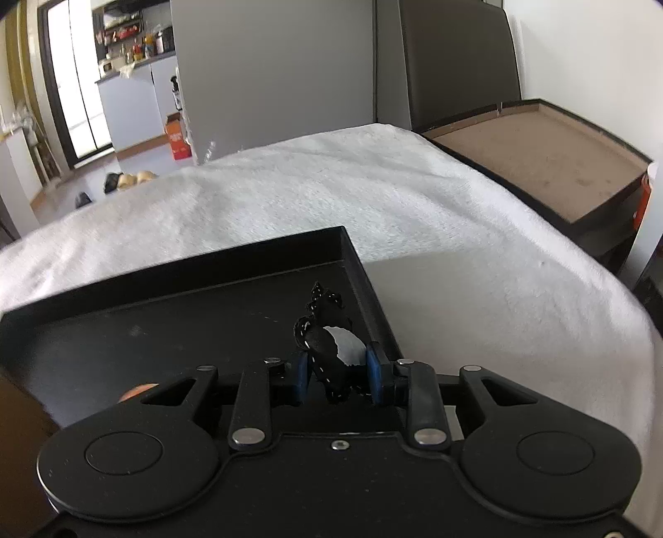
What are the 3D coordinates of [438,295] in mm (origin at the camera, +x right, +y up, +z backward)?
(74, -18, -224)

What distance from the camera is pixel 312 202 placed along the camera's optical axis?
1.112 feet

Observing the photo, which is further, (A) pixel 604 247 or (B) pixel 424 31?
(B) pixel 424 31

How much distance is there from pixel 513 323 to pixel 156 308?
0.276m

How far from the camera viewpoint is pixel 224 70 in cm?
104.3

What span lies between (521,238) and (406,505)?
290 millimetres

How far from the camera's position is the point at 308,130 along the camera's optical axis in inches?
54.32

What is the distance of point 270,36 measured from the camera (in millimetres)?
1013

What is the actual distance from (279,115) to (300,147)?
3.248 feet

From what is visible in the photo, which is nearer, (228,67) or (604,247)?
(604,247)

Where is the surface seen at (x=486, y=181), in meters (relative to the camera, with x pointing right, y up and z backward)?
(0.172, 0.107, -0.324)

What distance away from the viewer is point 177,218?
1.124 feet

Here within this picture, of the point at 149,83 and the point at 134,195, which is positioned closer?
the point at 134,195

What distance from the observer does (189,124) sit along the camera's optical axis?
112.9 centimetres

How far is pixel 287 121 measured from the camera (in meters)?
1.308

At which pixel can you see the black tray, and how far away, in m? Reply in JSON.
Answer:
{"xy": [187, 306], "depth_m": 0.221}

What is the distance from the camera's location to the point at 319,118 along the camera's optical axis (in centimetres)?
136.5

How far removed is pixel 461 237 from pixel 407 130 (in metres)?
0.288
